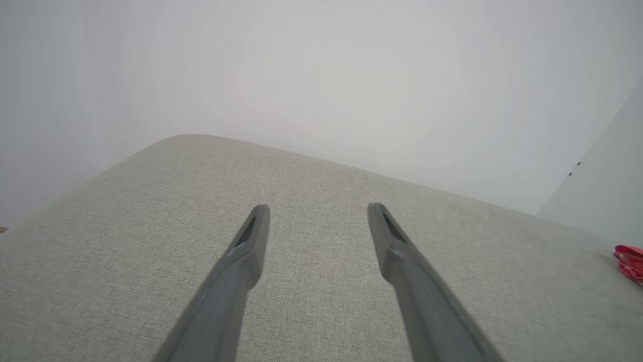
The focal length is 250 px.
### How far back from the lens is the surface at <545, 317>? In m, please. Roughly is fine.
I'd say 0.25 m.

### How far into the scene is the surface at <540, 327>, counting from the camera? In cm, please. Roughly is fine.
Its depth is about 24 cm.

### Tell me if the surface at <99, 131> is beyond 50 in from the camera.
no

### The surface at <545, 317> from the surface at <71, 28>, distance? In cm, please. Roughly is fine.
98 cm or so.

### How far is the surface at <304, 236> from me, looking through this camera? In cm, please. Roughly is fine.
29 cm.

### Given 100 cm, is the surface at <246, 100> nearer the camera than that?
yes

